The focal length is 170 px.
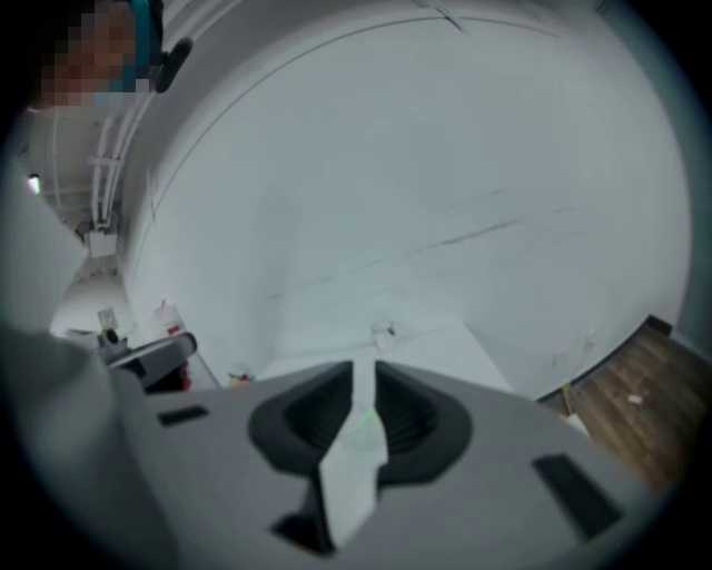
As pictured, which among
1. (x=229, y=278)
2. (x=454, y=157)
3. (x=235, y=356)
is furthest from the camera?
(x=235, y=356)

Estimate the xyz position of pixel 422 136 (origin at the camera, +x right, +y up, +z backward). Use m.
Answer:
(0.202, 0.462, -0.425)

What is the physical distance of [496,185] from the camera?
0.408m

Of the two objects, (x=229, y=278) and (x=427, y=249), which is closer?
(x=427, y=249)

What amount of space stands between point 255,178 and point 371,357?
0.845 m

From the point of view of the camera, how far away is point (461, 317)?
536mm

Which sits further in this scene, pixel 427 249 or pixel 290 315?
pixel 290 315

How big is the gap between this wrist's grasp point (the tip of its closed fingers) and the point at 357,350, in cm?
57.1

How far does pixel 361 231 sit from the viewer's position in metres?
0.546

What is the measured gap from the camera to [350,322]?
0.633m

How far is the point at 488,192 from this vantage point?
1.382ft

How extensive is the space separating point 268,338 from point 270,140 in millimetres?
907

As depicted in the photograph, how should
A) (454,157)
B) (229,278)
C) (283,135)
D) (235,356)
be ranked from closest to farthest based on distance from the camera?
(454,157) < (283,135) < (229,278) < (235,356)

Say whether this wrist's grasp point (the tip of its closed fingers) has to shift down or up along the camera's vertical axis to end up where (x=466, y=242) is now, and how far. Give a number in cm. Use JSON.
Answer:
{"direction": "up", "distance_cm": 17.3}

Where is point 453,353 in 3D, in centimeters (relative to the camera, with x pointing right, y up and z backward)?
(27.3, -21.5, -42.9)

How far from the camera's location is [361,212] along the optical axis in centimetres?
53.1

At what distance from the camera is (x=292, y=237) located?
23.75 inches

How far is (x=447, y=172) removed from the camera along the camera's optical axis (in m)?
0.439

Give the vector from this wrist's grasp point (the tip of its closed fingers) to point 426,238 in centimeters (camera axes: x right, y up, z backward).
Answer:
(22.1, 18.3, -40.0)

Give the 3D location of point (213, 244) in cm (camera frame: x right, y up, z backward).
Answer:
(-77.2, 18.6, -71.2)

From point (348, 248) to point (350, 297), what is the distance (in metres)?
0.177

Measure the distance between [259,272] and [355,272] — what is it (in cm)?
43.5

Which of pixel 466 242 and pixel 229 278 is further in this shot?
pixel 229 278

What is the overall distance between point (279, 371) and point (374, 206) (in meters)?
0.759

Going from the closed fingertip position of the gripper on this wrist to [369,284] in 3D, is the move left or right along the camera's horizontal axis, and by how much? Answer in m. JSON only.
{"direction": "right", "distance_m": 0.044}

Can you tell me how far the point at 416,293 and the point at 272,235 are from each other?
0.595 m

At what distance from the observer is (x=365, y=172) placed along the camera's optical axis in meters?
0.495
